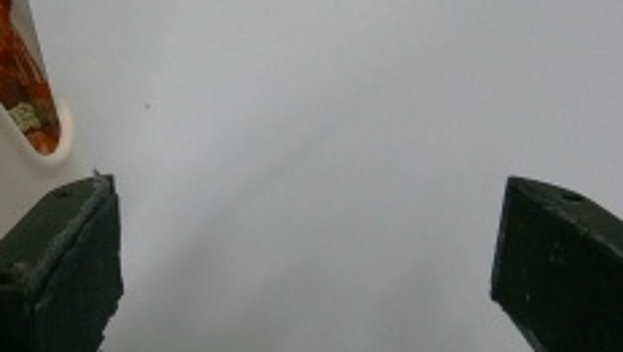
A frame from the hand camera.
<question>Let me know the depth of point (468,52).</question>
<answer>About 225 millimeters.</answer>
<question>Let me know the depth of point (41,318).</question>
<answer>About 66 millimeters.</answer>
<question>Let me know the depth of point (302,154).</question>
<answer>About 199 millimeters.</answer>
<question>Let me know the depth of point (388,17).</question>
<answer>About 241 millimeters.</answer>
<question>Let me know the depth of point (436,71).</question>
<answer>About 220 millimeters.</answer>
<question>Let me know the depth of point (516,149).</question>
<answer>About 195 millimeters.</answer>
